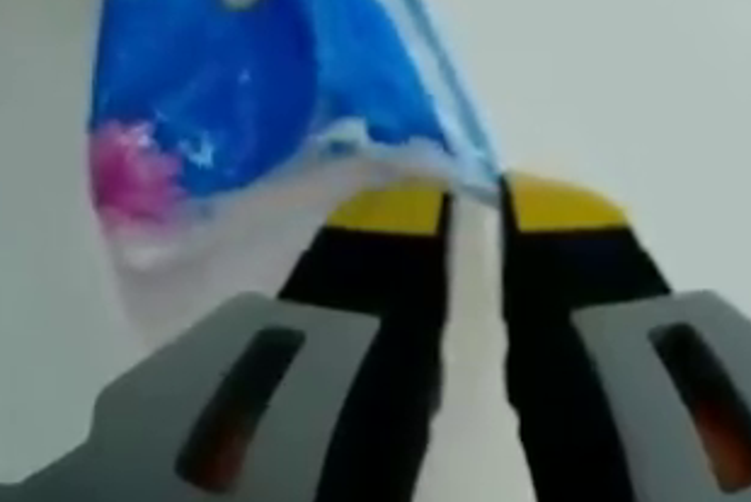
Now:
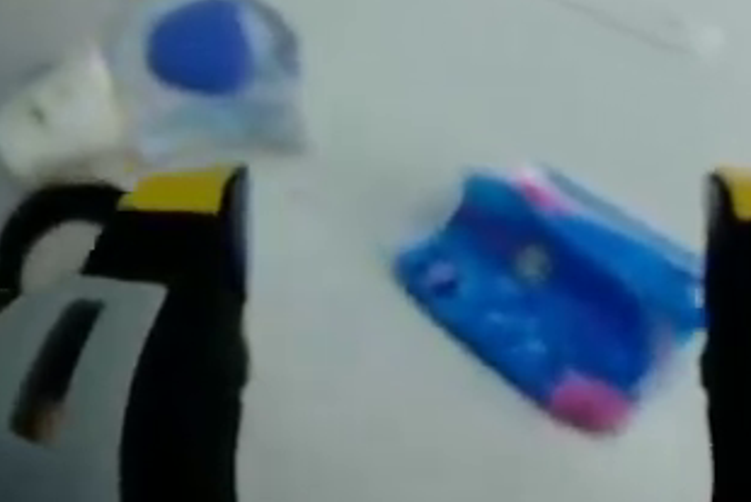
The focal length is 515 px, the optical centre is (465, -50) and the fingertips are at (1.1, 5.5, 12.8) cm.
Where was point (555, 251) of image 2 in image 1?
out of view
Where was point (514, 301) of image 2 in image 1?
[188, 14]
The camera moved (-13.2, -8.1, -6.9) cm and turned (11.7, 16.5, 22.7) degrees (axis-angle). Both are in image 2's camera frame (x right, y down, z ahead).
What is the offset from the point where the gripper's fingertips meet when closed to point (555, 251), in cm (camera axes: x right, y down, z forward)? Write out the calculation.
Match in image 1: out of view, so can't triangulate
Estimated depth ≈ 19.8 cm
Right of the camera ≈ 4.0 cm
Down from the camera ≈ 13.3 cm
From the fingertips = (right, down, depth) - fingertips = (4.0, 13.3, 19.8) - (1.1, 5.5, 12.8) = (2.9, 7.8, 7.0) cm
Between the fingers? no
